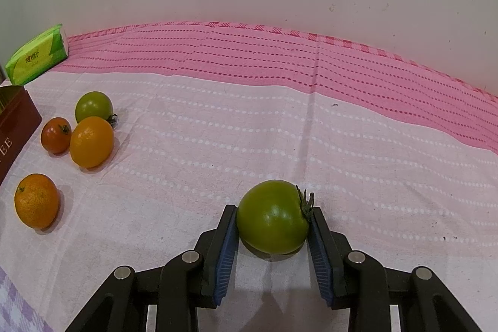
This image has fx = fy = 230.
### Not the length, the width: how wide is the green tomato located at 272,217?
Something like 33 millimeters.

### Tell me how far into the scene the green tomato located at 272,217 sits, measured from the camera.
I'd estimate 93 millimeters.

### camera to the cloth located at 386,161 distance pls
The camera is 162 millimeters from the cloth located at 386,161.

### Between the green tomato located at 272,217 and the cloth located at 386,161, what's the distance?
Roughly 113 millimeters.

